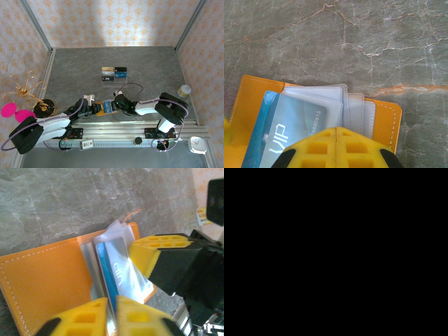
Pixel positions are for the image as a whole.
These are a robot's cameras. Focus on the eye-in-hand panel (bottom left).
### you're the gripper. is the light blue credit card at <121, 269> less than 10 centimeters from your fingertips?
Yes

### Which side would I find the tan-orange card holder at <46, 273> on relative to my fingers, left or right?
left

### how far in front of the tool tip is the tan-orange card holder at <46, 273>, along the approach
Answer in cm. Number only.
1.0

